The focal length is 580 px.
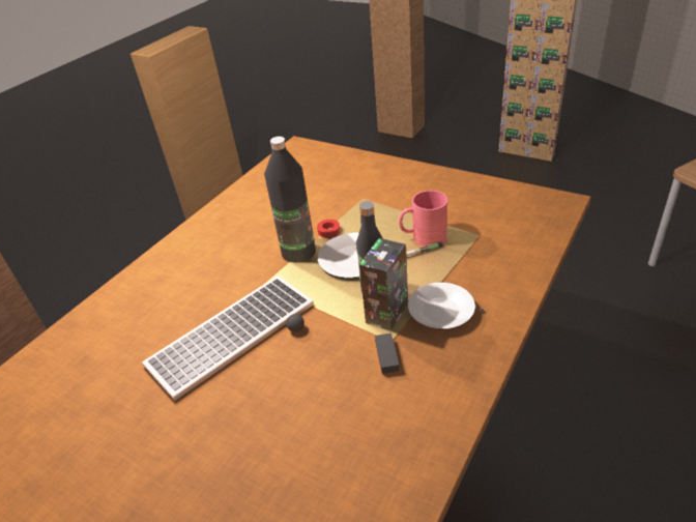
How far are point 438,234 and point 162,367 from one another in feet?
2.287

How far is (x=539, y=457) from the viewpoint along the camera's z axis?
1850 millimetres

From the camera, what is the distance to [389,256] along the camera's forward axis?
114.1 centimetres

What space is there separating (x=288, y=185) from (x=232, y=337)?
1.152 feet

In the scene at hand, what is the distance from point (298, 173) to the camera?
128.6cm

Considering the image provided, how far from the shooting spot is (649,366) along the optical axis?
2083 mm

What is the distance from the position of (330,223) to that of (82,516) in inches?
33.64

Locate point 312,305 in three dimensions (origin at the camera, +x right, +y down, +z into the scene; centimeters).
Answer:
(-8.0, 9.8, 129.2)

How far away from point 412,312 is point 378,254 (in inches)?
6.36

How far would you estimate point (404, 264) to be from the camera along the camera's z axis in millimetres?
1188

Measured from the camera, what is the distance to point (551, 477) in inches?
70.58

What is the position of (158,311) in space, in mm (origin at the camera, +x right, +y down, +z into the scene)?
(-436, 116, 1333)

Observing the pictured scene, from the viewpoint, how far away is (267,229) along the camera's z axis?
5.066ft

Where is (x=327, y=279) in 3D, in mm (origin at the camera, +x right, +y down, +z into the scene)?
(-48, 43, 1360)

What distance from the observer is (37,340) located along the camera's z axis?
1.297 meters

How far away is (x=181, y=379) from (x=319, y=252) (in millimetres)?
458

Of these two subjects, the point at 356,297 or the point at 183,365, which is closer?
the point at 183,365

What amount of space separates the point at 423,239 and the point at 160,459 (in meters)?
0.761

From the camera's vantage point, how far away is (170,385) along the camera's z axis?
3.716 ft
